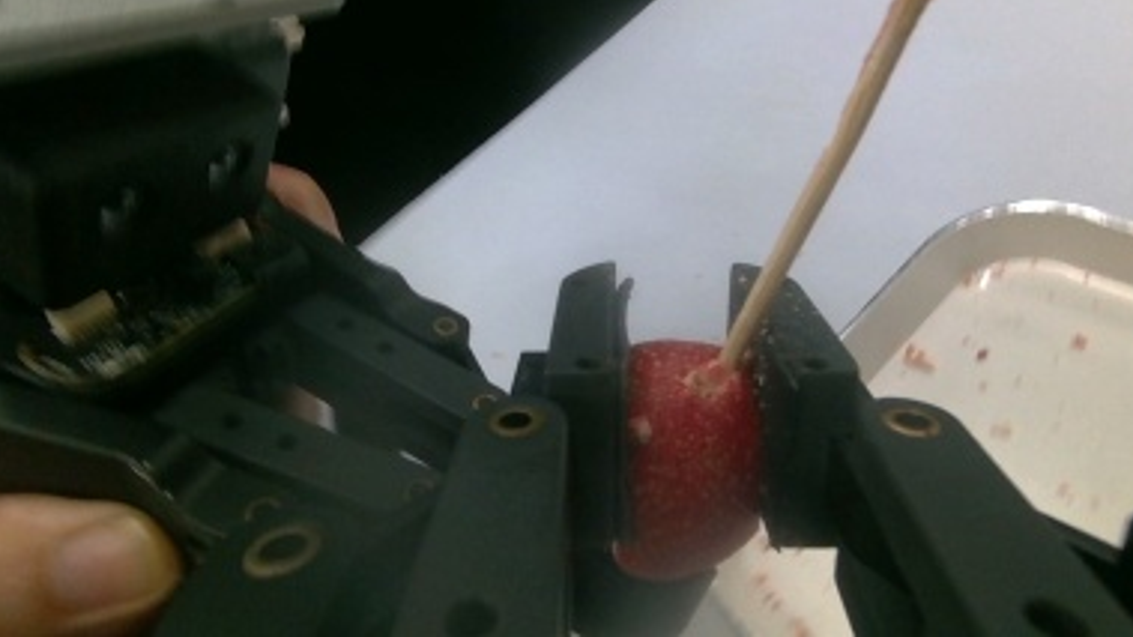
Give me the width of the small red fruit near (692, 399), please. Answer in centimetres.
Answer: 1.6 cm
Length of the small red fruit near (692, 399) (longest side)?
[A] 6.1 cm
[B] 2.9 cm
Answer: B
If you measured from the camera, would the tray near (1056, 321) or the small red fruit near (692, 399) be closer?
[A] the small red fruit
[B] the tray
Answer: A
